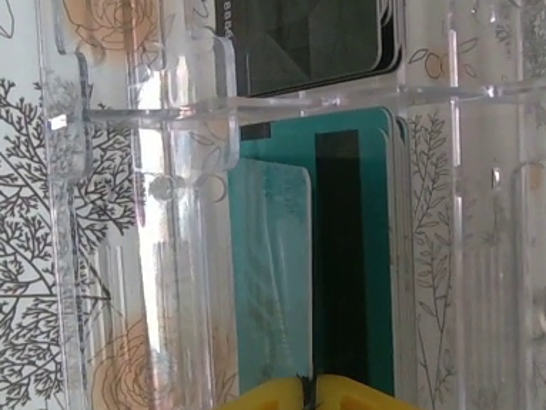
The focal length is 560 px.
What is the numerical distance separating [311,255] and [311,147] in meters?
0.021

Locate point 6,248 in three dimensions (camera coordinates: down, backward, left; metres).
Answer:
(0.011, -0.142, 0.066)

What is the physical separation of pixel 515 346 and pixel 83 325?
16.9cm

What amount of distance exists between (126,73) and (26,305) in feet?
0.216

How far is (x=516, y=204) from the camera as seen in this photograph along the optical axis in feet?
0.723

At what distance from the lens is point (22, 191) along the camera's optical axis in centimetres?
14.3

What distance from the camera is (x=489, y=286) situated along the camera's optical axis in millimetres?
216

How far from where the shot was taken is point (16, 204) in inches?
5.61

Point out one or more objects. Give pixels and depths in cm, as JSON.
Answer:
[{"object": "teal card", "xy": [372, 252], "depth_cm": 10.1}]

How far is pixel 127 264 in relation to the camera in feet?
0.508

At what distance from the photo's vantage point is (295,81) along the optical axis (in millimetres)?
112

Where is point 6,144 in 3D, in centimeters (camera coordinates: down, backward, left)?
(-1.5, -14.1, 6.6)

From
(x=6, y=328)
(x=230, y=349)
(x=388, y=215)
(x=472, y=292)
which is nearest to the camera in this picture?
(x=388, y=215)

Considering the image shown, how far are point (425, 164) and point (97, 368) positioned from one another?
12.6 centimetres

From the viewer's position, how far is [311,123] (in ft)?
0.362

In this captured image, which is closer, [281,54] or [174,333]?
[281,54]

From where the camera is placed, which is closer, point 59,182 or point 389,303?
point 389,303

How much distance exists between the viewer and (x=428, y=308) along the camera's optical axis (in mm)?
202
